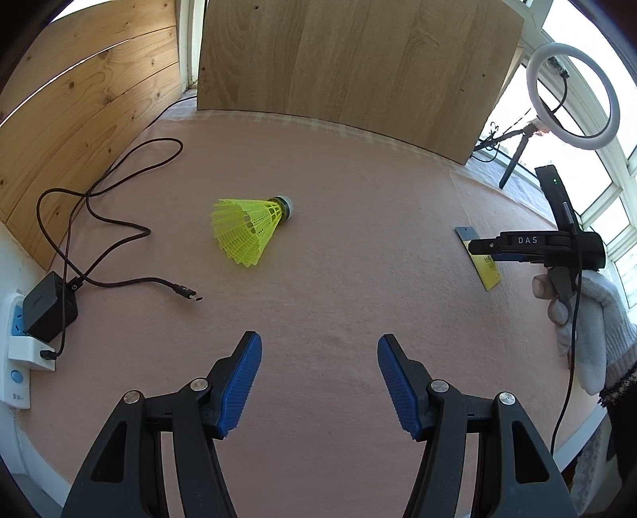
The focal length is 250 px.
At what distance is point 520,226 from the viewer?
0.38 m

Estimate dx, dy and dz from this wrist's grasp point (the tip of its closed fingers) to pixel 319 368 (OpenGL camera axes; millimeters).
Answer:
(0, -43, -56)

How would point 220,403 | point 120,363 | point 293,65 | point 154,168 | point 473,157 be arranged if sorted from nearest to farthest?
point 220,403 → point 120,363 → point 154,168 → point 293,65 → point 473,157

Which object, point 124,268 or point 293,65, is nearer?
point 124,268

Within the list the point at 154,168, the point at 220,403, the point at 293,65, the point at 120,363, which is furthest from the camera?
the point at 293,65

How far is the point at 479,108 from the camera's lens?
321mm

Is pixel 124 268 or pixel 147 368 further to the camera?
pixel 124 268

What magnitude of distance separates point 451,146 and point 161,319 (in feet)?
1.79

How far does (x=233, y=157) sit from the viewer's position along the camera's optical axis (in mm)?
286

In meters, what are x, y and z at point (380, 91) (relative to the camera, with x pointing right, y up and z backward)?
(0.105, 0.312, -0.331)

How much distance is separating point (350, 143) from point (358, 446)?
0.40 metres

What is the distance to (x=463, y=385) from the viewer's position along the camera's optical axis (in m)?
0.20

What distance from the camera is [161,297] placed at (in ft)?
0.60

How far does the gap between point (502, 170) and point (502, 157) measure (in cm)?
6.3

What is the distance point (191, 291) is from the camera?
0.580 ft

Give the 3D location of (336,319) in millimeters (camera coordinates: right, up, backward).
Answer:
(14, -41, -210)

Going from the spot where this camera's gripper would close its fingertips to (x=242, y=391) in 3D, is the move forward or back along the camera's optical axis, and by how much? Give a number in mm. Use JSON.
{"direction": "back", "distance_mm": 48}

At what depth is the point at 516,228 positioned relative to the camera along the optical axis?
1.198 feet

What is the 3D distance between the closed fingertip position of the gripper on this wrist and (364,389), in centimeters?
9.0

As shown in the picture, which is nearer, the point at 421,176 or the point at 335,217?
the point at 335,217

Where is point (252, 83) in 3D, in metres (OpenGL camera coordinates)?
(-0.116, 0.324, -0.317)

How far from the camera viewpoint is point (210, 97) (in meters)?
0.33

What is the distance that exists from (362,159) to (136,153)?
350 millimetres

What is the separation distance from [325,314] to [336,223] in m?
0.10

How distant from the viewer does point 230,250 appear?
0.21 m

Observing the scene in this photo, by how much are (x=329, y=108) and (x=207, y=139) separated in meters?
0.21

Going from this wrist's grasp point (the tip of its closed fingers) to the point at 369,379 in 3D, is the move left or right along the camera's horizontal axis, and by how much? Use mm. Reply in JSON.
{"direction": "right", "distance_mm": 42}
